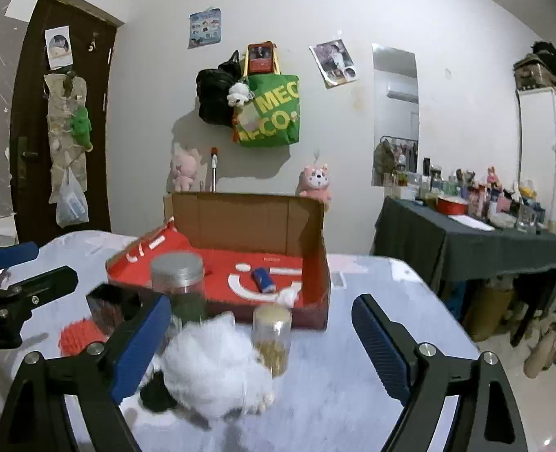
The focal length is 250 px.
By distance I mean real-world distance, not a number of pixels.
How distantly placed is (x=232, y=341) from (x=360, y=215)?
53.53 inches

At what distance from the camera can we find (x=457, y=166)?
129.9 centimetres

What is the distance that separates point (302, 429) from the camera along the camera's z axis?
17.9 cm

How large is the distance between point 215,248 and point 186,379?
444mm

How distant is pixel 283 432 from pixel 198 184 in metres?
1.431

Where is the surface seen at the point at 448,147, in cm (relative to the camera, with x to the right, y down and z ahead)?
(109.1, -49.1, 127.4)

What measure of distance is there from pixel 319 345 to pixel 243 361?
139 millimetres

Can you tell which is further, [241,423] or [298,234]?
[298,234]

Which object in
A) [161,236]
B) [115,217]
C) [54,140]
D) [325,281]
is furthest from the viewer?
[115,217]

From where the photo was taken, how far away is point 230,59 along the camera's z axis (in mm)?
1224

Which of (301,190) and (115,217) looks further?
(115,217)

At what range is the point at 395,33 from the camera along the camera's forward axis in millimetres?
1100

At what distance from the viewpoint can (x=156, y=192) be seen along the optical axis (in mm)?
1492

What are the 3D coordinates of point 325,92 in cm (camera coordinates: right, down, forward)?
(27.6, -75.1, 126.2)

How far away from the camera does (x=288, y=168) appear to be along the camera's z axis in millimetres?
1400

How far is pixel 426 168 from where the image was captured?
131.6 centimetres

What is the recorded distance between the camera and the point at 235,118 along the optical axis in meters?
1.171

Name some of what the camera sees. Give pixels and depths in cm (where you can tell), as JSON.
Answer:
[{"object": "white fluffy plush", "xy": [217, 371], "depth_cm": 17.6}, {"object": "small clear jar", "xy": [272, 343]}]
